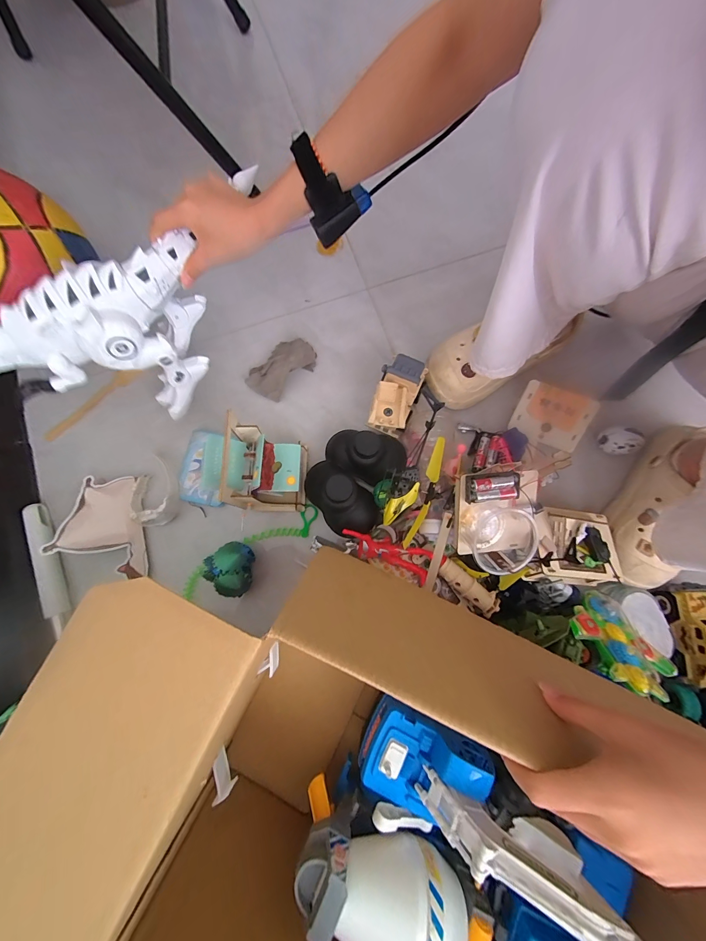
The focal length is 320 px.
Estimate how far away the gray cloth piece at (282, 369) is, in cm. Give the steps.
Opposite edges: (256, 393), (310, 343)
Actual size ≈ 11.3 cm
Size in the image = √((310 − 256)² + (393 − 343)²) = 74 px
Distance = focal length × actual size ÷ size in the image = 320 × 11.3 ÷ 74 = 48.9 cm
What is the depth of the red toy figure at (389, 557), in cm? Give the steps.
Opposite edges: (342, 534), (432, 559)
Actual size ≈ 12.4 cm
Size in the image = √((432 − 342)² + (559 − 534)²) = 93 px
Distance = focal length × actual size ÷ size in the image = 320 × 12.4 ÷ 93 = 42.7 cm
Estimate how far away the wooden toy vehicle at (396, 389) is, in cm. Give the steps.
Opposite edges: (409, 356), (381, 431)
Actual size ≈ 11.6 cm
Size in the image = √((409 − 381)² + (431 − 356)²) = 80 px
Distance = focal length × actual size ÷ size in the image = 320 × 11.6 ÷ 80 = 46.4 cm
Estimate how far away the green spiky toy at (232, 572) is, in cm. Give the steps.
Opposite edges: (231, 541), (231, 598)
Actual size ≈ 7.6 cm
Size in the image = 598 − 541 = 57 px
Distance = focal length × actual size ÷ size in the image = 320 × 7.6 ÷ 57 = 42.7 cm
